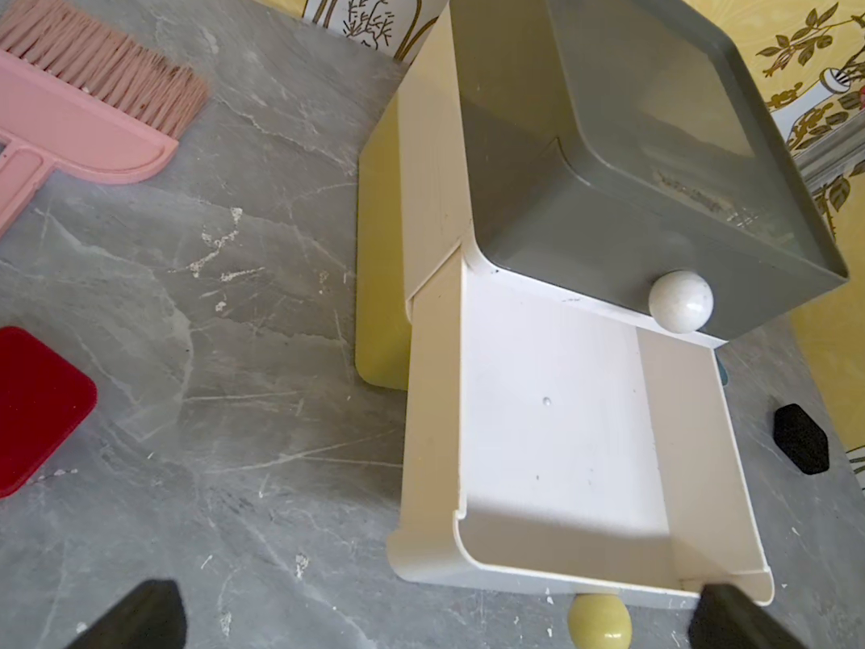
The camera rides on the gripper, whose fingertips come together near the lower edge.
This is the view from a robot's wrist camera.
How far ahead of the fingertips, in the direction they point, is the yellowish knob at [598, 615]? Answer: 9.7 centimetres forward.
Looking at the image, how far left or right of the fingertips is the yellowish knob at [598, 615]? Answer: 7.7 centimetres to the right or so.
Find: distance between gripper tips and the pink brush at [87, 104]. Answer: I'd put it at 36.6 centimetres.
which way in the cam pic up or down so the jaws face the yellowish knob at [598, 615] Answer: Should be down.
